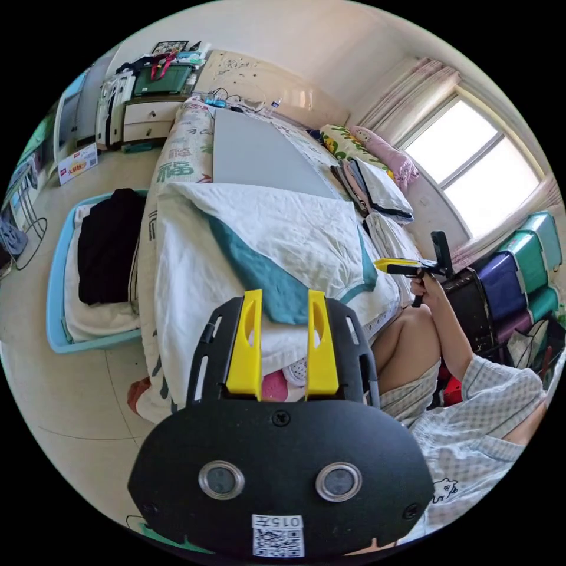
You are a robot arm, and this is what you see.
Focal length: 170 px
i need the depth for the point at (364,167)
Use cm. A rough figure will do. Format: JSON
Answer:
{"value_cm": 67}
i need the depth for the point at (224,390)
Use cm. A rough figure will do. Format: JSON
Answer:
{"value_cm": 6}
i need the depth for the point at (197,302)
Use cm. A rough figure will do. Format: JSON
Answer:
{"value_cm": 18}
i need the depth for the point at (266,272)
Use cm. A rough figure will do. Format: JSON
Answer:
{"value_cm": 24}
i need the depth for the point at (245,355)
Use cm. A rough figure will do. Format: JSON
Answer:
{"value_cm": 7}
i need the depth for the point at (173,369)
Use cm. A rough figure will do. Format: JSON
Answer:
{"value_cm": 14}
